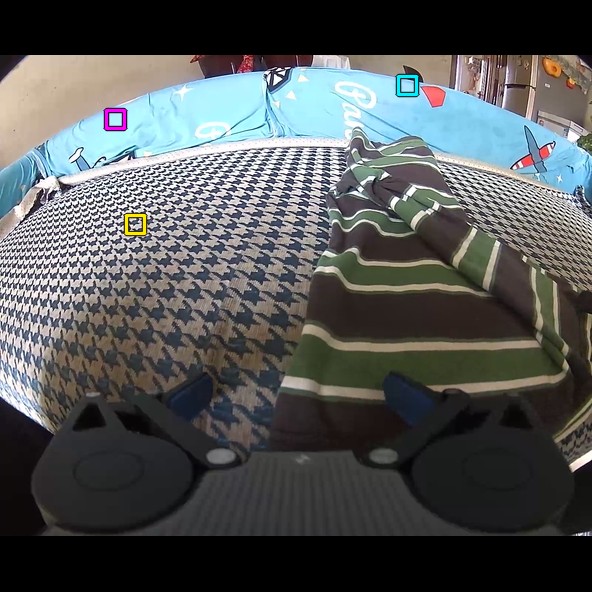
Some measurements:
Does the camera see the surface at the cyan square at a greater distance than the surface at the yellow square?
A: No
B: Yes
B
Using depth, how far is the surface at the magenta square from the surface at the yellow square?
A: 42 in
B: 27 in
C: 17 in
C
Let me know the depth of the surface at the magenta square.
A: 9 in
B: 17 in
B
